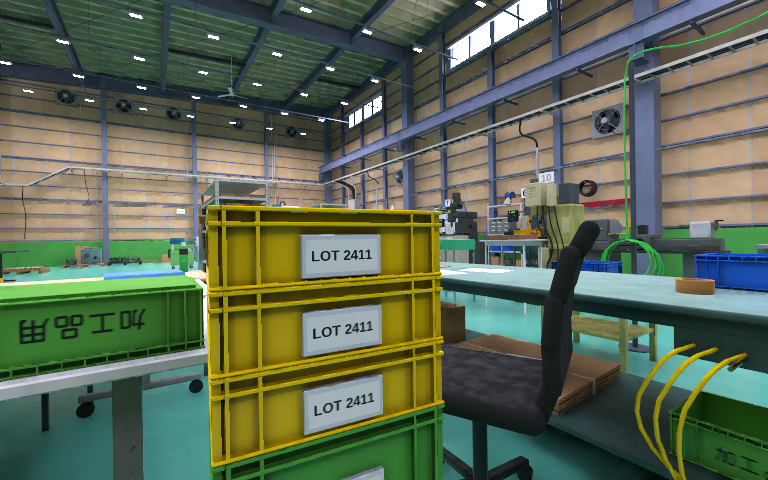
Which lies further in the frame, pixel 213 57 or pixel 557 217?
pixel 213 57

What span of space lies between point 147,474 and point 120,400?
0.892 metres

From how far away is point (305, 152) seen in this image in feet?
70.262

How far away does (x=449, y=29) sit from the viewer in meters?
13.057

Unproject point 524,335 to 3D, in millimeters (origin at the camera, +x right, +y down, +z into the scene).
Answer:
(1360, 924, 3404)

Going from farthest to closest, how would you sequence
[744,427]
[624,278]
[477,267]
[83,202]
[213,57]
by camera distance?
[83,202], [213,57], [477,267], [624,278], [744,427]

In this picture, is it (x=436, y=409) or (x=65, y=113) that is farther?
(x=65, y=113)

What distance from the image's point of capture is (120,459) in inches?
33.72

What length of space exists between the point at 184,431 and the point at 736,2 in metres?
9.905

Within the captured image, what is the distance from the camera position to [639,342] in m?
3.123

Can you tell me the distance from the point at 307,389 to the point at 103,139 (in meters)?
20.540

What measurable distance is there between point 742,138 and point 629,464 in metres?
8.378

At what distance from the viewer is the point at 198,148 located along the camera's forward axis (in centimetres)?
1824.9

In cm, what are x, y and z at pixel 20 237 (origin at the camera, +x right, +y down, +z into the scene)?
(-1511.5, -10.4, 1462.6)

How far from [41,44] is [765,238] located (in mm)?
22414

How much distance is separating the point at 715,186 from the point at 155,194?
20557 mm

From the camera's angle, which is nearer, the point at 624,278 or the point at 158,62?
the point at 624,278

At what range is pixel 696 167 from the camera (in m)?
7.312

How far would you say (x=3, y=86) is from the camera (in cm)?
1438.5

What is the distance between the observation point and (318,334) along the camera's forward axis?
16.56 inches

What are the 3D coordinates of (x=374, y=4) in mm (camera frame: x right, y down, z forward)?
(-322, -7995, 11941)

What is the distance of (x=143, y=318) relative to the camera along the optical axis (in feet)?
2.583

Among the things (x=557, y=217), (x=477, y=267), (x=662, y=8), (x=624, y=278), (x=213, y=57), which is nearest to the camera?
(x=624, y=278)
